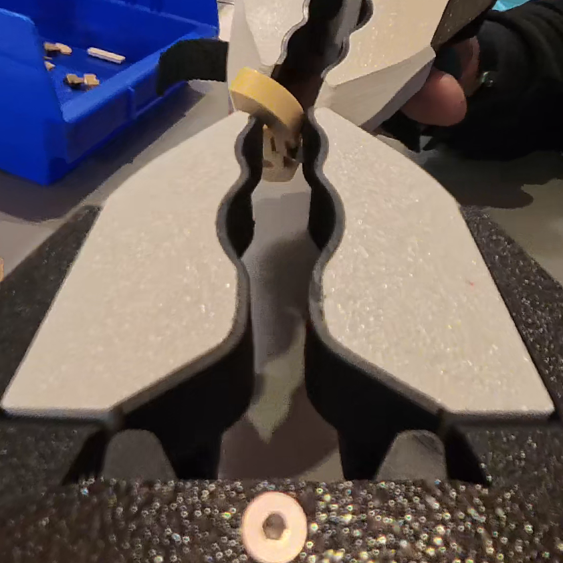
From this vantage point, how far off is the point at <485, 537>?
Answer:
Depth: 5.5cm.
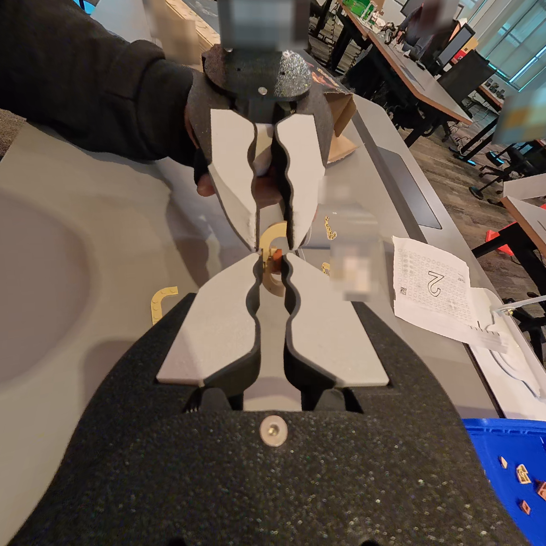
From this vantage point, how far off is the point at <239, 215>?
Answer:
Depth: 13.0cm.
